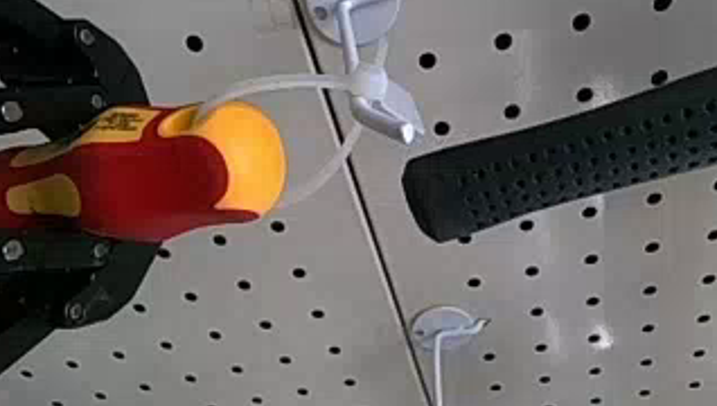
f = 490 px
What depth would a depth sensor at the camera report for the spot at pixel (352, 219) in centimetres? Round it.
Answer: roughly 23cm
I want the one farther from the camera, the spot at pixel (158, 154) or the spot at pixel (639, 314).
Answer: the spot at pixel (639, 314)
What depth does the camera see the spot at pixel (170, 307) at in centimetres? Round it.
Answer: roughly 26cm
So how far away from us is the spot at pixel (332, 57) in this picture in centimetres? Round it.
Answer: roughly 19cm
